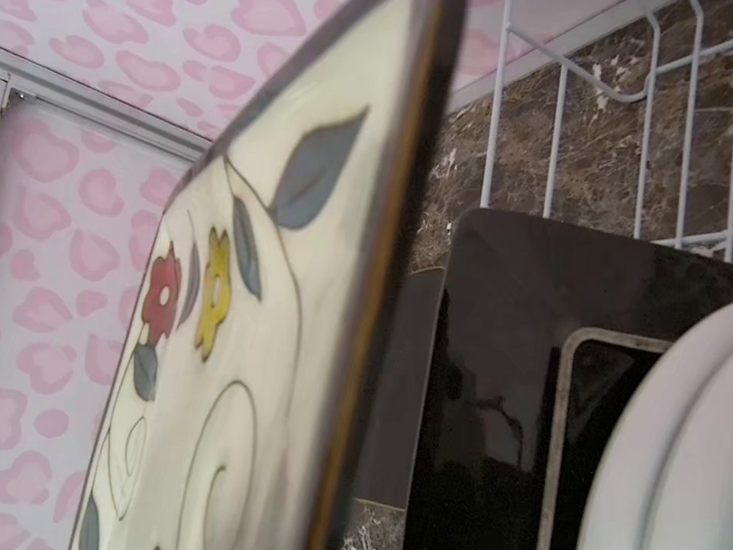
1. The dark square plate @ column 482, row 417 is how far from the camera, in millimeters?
160 millimeters
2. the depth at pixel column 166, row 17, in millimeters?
530 millimeters
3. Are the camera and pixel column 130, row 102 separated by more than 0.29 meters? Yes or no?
yes
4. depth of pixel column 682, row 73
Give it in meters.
0.365 meters
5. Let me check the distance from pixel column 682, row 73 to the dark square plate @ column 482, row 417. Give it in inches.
12.5 inches
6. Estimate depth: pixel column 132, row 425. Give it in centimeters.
16.8 centimeters
